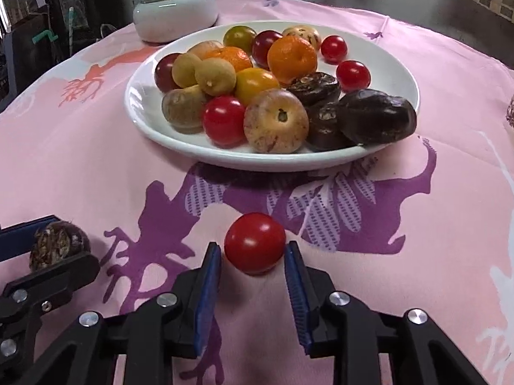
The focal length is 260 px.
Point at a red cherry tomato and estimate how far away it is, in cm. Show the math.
Pixel: (255, 243)
Opposite edges: (235, 267), (274, 219)
Apparent size = √((274 − 235)² + (267 − 219)²) = 62 px
Actual size ≈ 3.0 cm
Depth = focal length × actual size ÷ apparent size = 260 × 3.0 ÷ 62 = 12.6 cm
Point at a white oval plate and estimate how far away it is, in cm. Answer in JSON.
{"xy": [384, 73], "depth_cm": 21.7}
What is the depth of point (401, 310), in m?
0.107
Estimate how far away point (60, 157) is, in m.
0.194
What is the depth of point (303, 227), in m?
0.142
